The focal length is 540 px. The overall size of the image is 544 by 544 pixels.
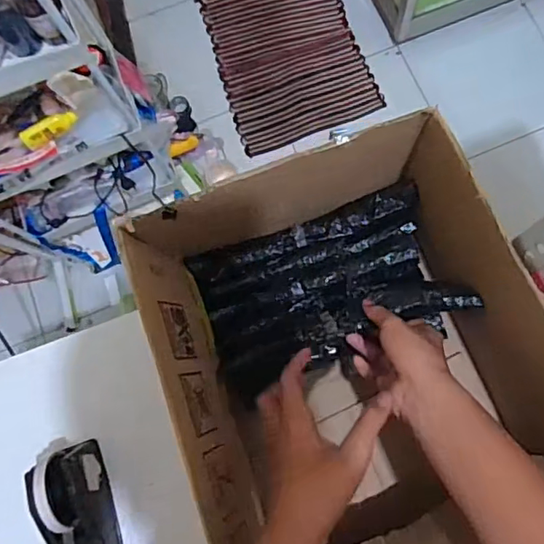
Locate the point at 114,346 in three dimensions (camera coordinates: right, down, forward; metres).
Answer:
(-0.208, 0.097, 0.751)

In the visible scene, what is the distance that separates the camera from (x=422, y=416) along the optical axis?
451mm

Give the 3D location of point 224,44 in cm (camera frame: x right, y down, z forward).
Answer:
(-13.7, -66.5, 155.7)

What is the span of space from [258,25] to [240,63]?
136 millimetres

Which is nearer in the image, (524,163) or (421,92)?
(524,163)

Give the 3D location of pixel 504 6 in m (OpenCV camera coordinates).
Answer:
(0.649, -0.742, 1.437)

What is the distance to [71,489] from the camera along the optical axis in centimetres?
62.9

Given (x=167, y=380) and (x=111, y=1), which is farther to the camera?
(x=111, y=1)

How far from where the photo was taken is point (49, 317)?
1.454m

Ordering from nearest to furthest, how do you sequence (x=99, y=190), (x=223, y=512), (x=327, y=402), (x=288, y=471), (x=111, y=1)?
(x=288, y=471)
(x=223, y=512)
(x=327, y=402)
(x=99, y=190)
(x=111, y=1)

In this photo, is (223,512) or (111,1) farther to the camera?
(111,1)

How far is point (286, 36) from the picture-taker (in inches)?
60.74

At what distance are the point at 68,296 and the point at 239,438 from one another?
1.005m

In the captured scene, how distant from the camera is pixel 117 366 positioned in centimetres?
74.8

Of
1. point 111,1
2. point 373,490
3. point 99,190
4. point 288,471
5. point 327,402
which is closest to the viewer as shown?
point 288,471

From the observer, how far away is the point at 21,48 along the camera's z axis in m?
0.743

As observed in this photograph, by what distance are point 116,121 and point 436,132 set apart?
0.642 metres

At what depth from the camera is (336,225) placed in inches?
25.05

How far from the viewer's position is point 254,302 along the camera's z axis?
2.140 ft

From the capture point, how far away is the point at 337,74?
4.928 ft

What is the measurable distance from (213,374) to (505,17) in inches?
54.84

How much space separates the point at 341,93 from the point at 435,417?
1.230m

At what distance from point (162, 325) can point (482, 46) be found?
139.4cm
